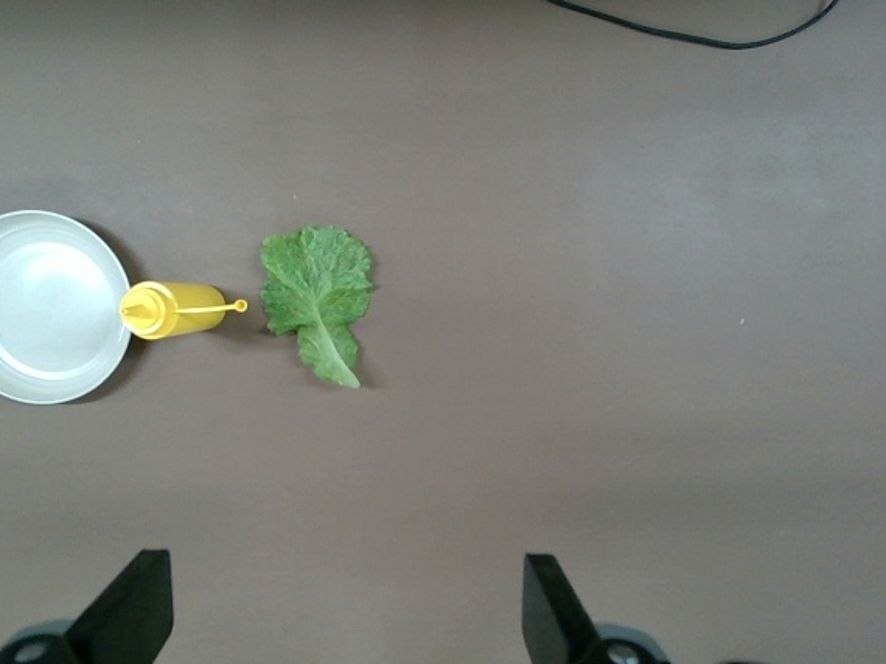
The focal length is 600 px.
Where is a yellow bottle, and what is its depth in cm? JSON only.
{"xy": [156, 308], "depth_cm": 47.8}
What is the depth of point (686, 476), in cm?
64.0
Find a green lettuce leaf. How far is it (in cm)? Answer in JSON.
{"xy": [317, 288], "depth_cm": 61.0}
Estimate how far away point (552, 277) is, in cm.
62.2
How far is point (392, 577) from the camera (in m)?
0.659
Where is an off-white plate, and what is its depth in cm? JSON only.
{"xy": [34, 285], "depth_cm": 62.6}
